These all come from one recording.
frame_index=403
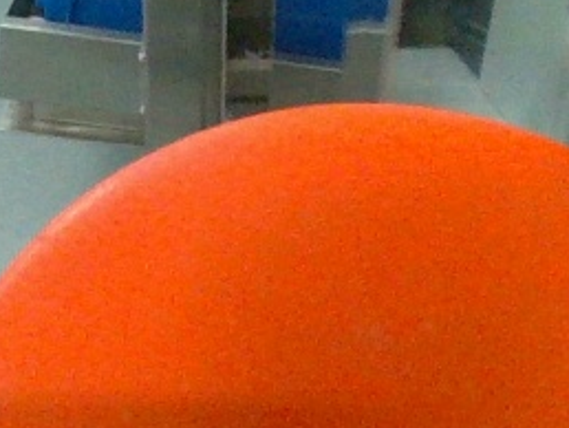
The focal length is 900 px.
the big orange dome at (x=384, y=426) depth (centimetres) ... 6
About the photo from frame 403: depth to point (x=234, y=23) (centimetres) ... 66
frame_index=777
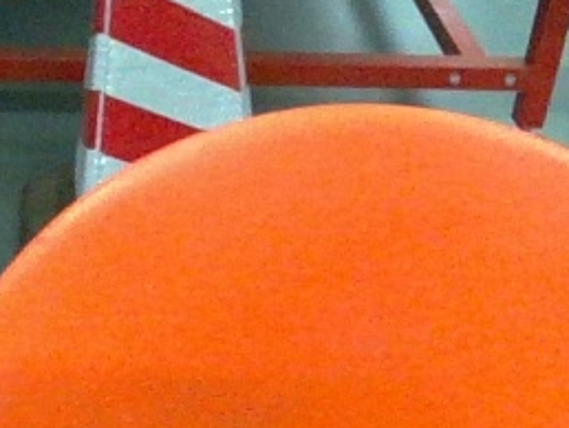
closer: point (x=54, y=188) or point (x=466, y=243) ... point (x=466, y=243)
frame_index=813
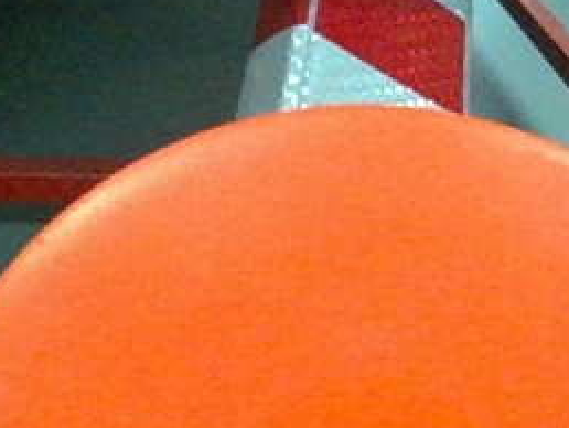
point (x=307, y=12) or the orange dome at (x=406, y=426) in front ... orange dome at (x=406, y=426)
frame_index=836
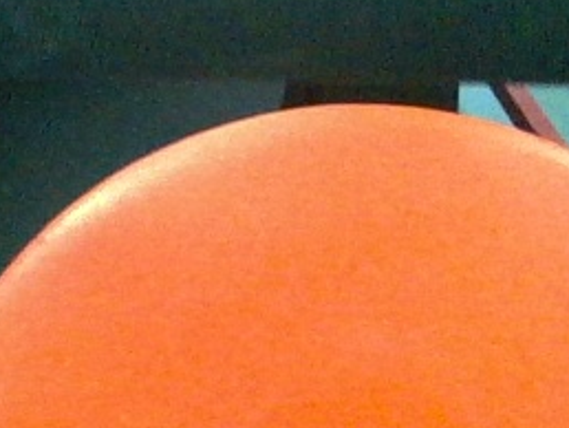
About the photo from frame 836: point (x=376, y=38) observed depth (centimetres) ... 22
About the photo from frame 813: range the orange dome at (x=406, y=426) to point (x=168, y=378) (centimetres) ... 2
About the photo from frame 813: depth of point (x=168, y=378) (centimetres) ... 7
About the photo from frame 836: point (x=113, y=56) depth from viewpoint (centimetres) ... 22
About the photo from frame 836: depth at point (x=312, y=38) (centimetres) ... 22
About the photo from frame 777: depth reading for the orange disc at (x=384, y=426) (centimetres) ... 7
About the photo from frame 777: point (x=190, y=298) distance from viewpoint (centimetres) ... 7
